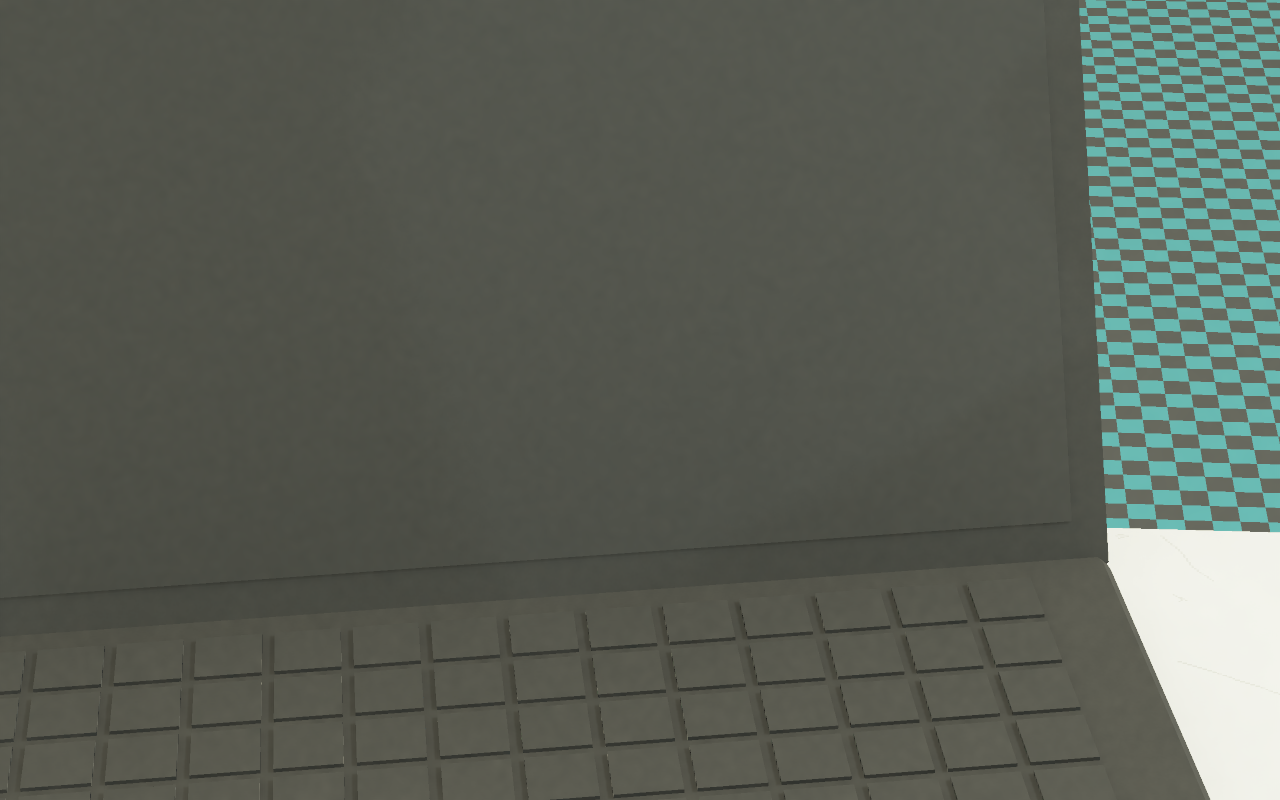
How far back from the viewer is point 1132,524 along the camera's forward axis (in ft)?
7.270

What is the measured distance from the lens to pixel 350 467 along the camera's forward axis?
715mm

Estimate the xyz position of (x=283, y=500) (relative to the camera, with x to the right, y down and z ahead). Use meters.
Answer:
(-0.087, 0.025, 0.714)

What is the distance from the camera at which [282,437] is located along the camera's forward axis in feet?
2.340

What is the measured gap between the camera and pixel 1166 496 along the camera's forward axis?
224.9cm

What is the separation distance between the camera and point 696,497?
2.371 ft

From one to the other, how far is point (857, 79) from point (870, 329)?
0.062 metres

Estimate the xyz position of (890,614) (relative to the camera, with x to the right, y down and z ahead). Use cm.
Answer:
(6.1, 5.2, 71.2)

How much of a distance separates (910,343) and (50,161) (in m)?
0.216

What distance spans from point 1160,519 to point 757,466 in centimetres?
154.4

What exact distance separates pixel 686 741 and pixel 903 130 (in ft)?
0.538

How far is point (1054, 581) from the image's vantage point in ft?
2.373

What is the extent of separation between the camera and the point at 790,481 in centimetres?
72.4

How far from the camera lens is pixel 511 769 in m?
0.660

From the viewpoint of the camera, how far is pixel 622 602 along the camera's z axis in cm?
71.9

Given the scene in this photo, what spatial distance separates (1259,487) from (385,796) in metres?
1.693

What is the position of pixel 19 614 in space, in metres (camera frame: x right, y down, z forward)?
(-0.152, 0.052, 0.711)

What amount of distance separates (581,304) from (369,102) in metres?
0.072
